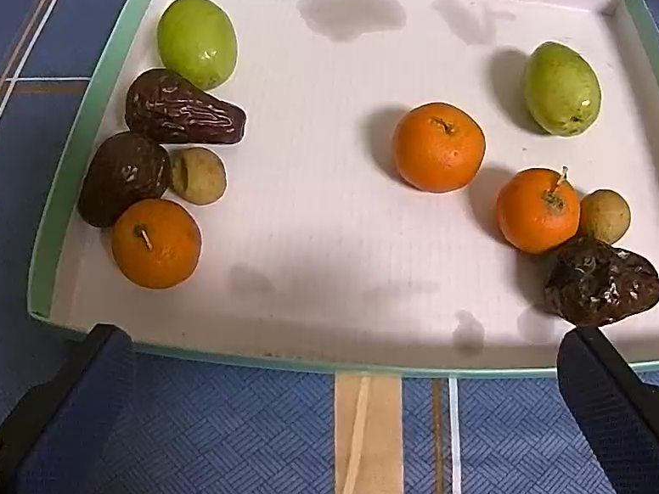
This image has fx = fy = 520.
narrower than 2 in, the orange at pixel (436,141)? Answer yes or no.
Yes.

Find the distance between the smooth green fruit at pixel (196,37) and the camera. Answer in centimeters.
22.9 cm.

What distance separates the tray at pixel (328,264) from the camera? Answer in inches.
8.4 in.

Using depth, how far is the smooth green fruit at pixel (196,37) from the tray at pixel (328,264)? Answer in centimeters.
11.9 cm.

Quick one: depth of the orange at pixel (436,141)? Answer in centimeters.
20.8 cm.

